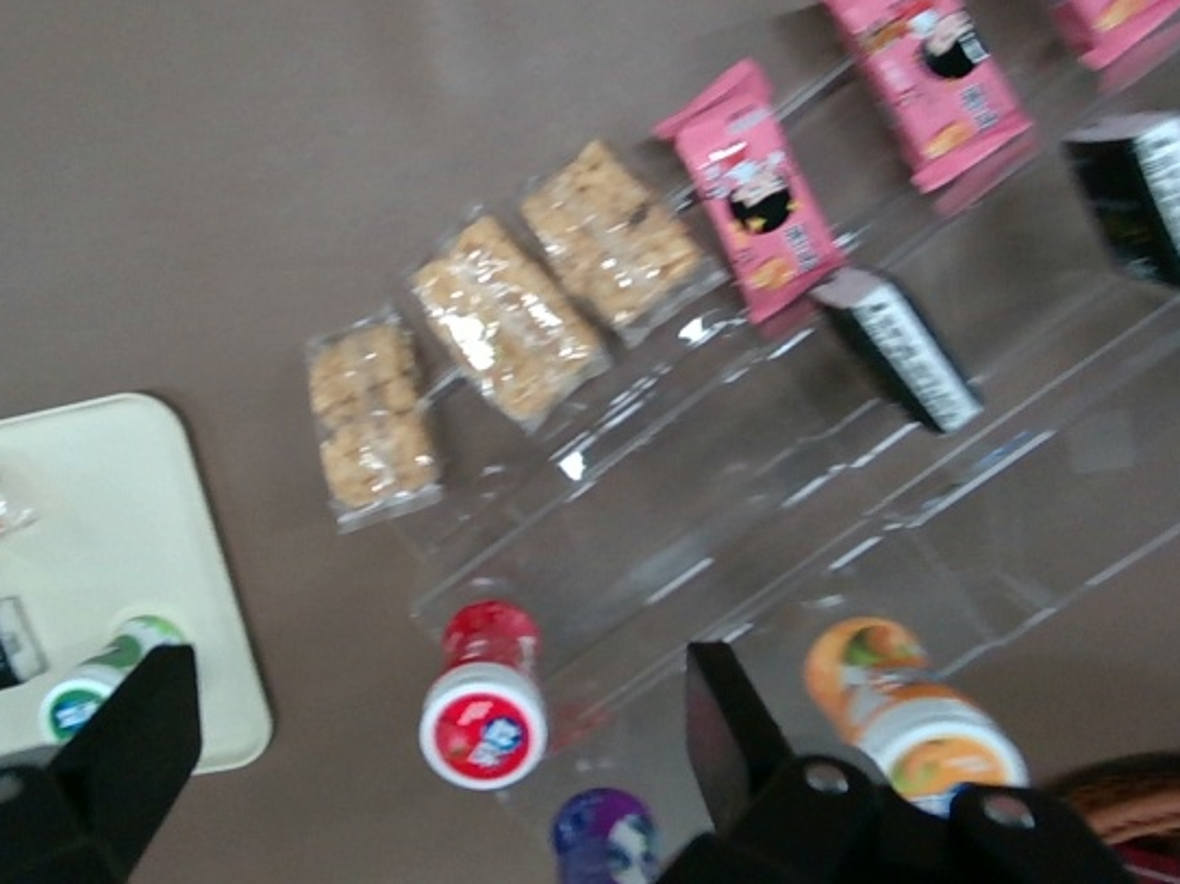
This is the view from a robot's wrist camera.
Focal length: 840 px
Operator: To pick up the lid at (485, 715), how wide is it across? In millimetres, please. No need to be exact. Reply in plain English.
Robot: Best guess: 57 millimetres.
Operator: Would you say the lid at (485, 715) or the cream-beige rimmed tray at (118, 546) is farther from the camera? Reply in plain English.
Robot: I'd go with the cream-beige rimmed tray.
